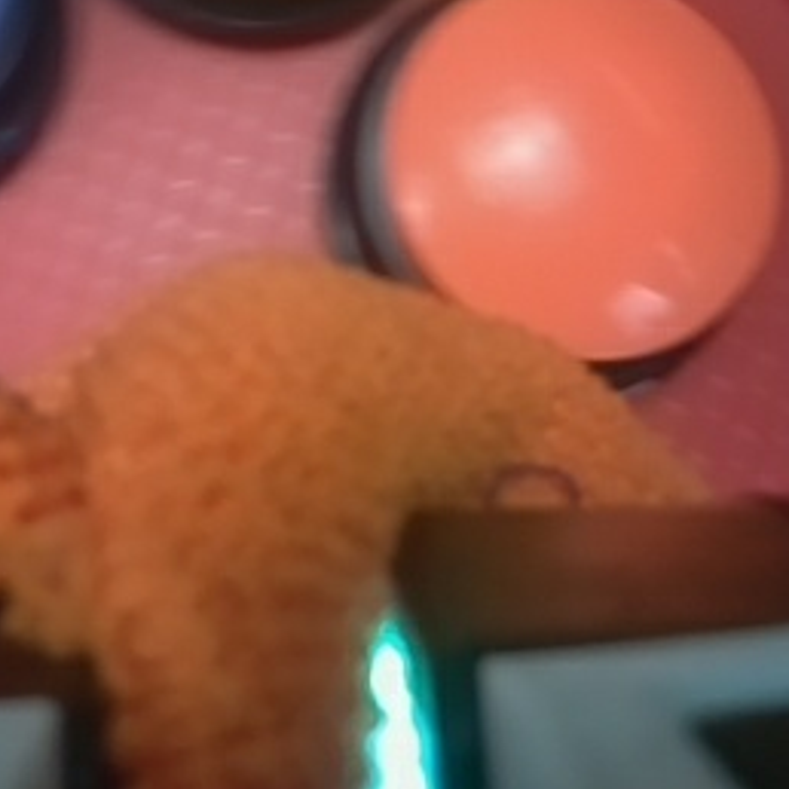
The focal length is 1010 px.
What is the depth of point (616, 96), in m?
0.176
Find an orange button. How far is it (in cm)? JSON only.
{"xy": [579, 133], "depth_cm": 17.5}
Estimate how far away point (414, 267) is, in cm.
17.5
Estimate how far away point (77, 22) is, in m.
0.210
